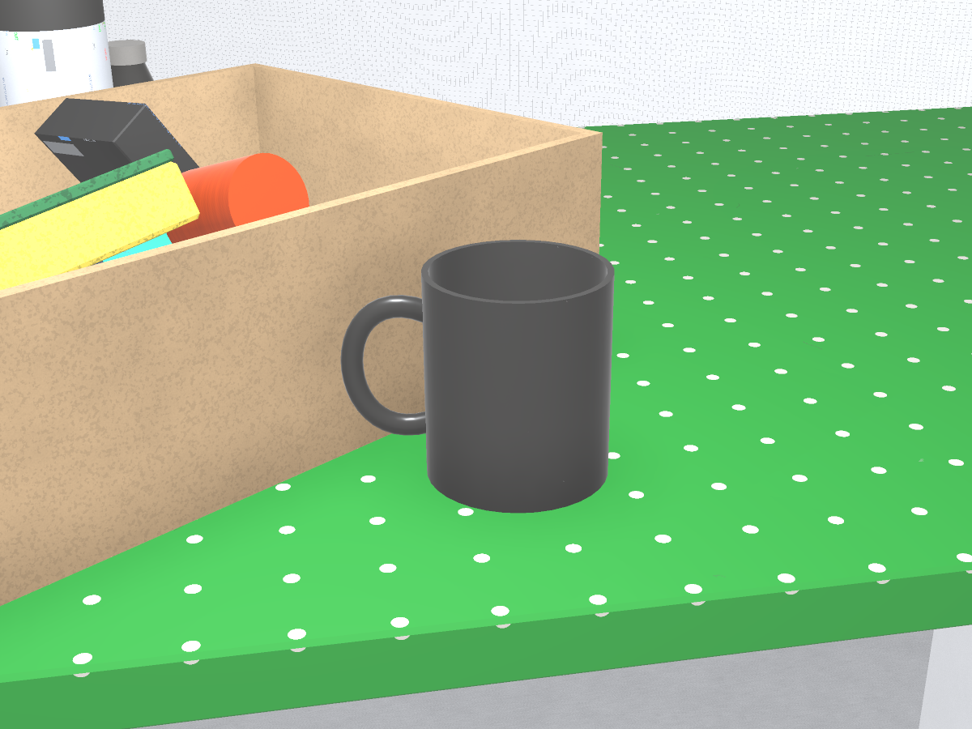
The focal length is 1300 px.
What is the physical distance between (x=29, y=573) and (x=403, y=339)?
202 mm

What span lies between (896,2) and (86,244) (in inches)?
132.51

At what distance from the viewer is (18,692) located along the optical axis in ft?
1.511

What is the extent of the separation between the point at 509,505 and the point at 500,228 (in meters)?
0.156

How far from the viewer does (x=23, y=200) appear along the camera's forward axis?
776 mm

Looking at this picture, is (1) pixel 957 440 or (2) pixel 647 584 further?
(1) pixel 957 440

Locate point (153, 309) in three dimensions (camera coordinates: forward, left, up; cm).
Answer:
(51.2, 13.1, 2.2)

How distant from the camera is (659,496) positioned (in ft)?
1.877

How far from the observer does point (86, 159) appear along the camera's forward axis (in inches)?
28.52

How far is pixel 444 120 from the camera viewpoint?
757 millimetres

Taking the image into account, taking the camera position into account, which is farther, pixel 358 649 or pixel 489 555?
pixel 489 555

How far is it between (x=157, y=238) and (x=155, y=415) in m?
0.223

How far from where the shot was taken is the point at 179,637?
1.570 ft

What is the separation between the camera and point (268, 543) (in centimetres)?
53.8

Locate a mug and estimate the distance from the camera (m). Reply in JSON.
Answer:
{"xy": [505, 373], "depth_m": 0.534}

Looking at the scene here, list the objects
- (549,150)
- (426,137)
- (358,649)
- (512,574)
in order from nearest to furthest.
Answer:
(358,649) < (512,574) < (549,150) < (426,137)

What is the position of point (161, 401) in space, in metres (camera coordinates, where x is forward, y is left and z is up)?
(0.527, 0.131, -0.015)

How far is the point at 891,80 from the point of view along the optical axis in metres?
3.630
